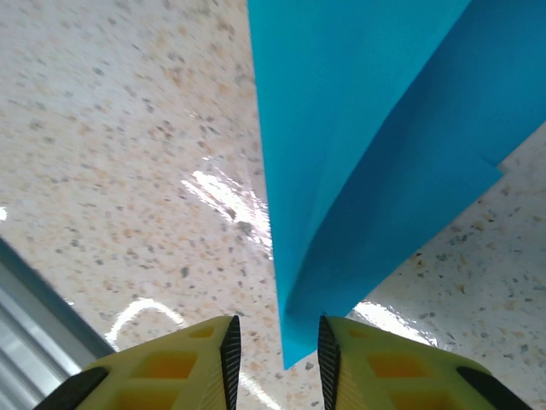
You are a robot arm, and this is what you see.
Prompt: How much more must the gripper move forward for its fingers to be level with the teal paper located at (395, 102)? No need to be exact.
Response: 3cm

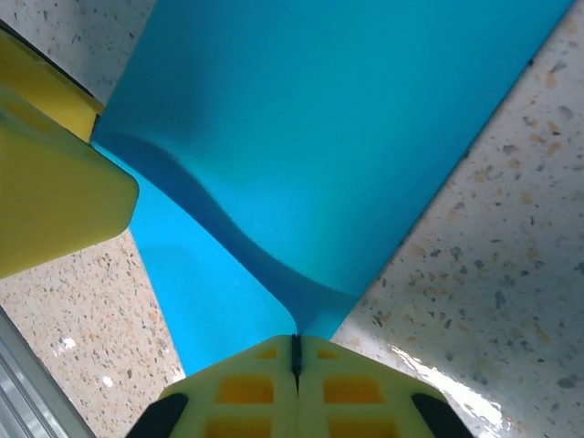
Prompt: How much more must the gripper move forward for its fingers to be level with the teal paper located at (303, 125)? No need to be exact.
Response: 4cm

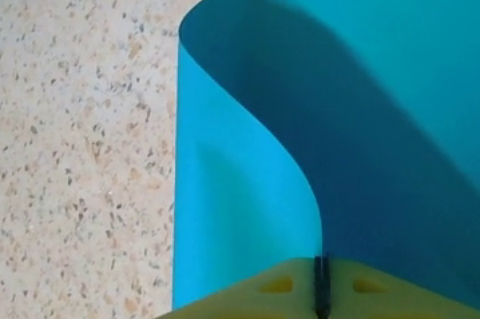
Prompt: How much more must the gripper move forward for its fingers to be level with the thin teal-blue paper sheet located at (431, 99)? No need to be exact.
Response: 3cm

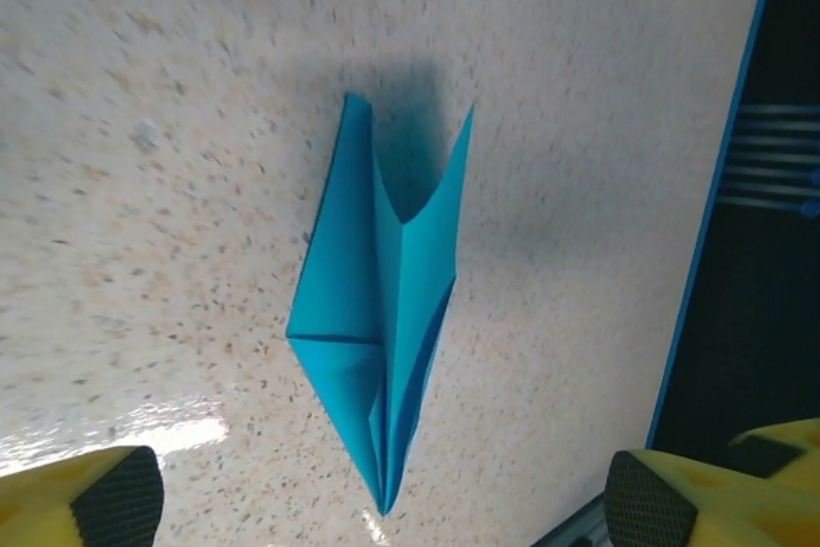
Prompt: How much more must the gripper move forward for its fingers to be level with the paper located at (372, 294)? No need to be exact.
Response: 15cm

